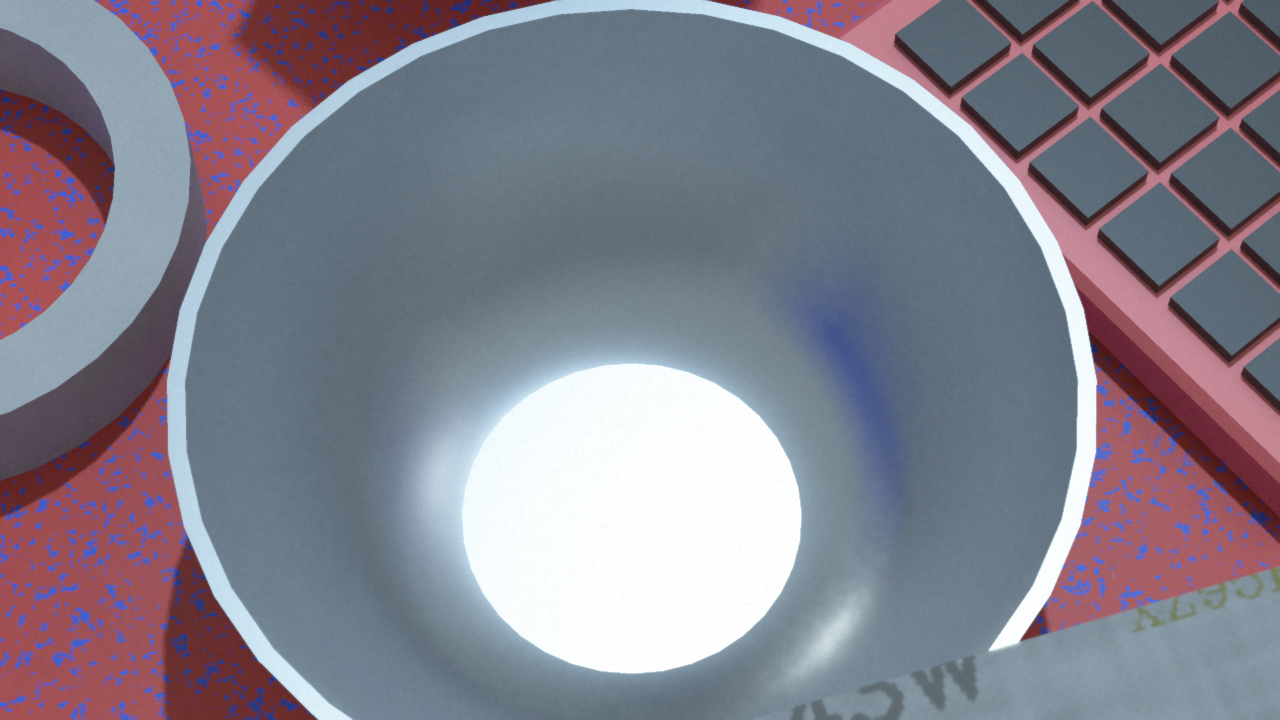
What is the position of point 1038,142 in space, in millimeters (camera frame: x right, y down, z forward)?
(76, -42, 555)

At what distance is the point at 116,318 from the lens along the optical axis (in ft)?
1.725

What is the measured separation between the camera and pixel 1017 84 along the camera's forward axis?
1.831ft

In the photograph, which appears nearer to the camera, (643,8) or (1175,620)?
(1175,620)

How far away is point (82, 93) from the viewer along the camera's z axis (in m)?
0.555

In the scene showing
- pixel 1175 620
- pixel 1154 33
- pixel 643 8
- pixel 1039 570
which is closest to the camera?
pixel 1175 620

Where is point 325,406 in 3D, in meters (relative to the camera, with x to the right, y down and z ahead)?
(-0.057, 0.008, 0.522)

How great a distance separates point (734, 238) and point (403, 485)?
77 mm

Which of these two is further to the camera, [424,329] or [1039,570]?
[424,329]

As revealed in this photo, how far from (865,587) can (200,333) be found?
127mm

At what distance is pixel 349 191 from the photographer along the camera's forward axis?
519mm

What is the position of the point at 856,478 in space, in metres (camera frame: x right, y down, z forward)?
(0.040, 0.022, 0.531)

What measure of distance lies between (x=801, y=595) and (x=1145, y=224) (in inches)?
3.83

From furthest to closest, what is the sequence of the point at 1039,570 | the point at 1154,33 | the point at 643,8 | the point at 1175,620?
1. the point at 1154,33
2. the point at 643,8
3. the point at 1039,570
4. the point at 1175,620

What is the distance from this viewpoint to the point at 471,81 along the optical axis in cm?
52.1

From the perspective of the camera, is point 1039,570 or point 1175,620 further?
point 1039,570

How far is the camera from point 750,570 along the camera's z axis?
0.525 metres

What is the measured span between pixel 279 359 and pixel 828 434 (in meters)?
0.102

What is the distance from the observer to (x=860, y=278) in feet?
1.749

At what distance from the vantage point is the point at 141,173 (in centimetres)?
54.0

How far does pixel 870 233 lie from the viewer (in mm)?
529

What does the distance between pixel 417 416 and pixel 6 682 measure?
0.088m

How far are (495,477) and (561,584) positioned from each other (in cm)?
2.5
